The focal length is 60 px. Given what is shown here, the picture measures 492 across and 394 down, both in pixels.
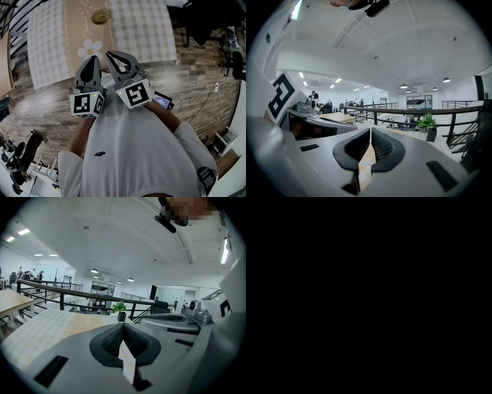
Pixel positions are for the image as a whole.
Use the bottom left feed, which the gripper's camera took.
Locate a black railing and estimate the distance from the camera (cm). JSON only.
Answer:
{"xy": [76, 295], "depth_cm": 75.8}

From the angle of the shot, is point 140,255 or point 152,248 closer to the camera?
point 152,248

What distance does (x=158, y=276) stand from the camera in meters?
3.19

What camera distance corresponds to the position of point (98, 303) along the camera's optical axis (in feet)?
20.90

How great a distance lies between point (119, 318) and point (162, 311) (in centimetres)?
114.4

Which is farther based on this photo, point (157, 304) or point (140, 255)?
point (140, 255)

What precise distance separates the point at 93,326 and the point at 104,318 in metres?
0.21

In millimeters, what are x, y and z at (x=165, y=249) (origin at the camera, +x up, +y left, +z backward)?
(1811, -1718, -1651)

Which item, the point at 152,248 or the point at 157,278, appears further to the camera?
the point at 157,278

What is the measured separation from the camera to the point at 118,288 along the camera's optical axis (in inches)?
248.04

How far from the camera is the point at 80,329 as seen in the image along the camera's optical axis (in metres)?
0.40

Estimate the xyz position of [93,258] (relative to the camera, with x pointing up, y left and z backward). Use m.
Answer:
(2.328, 1.869, -3.184)

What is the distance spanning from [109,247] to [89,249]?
1.11 m

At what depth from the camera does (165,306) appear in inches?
47.59

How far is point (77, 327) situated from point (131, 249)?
3.11 m

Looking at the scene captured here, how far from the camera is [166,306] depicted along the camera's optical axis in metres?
1.20

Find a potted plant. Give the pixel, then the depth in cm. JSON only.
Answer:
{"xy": [120, 306], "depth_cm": 65.6}

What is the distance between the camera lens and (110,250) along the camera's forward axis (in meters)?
2.51

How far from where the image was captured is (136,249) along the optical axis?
2196mm
